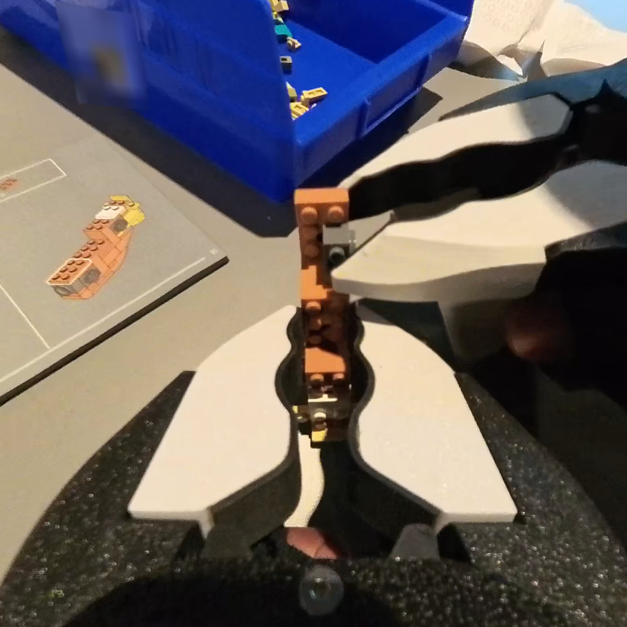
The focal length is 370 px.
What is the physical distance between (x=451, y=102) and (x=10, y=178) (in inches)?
12.45

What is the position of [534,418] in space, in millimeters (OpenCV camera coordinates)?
(109, 53, 174)

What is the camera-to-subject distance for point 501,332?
0.125 m

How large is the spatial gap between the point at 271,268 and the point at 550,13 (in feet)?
1.163

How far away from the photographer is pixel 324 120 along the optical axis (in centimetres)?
19.6

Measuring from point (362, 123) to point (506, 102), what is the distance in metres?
0.103

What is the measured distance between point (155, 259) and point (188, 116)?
3.57 inches

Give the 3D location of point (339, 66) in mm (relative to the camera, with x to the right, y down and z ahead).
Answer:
(23, -201, 321)

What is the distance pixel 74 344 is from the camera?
169 mm

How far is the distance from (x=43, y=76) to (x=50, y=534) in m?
0.328

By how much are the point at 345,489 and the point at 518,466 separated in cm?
9.7

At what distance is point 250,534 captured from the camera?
6.8cm

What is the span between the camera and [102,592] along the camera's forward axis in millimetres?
50

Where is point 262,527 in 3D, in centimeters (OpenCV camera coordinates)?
(-1.0, 4.3, 7.0)

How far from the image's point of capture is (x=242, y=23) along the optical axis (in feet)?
0.506

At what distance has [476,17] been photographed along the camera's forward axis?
12.75 inches

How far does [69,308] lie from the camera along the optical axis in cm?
17.9

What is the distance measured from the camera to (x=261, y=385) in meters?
0.089
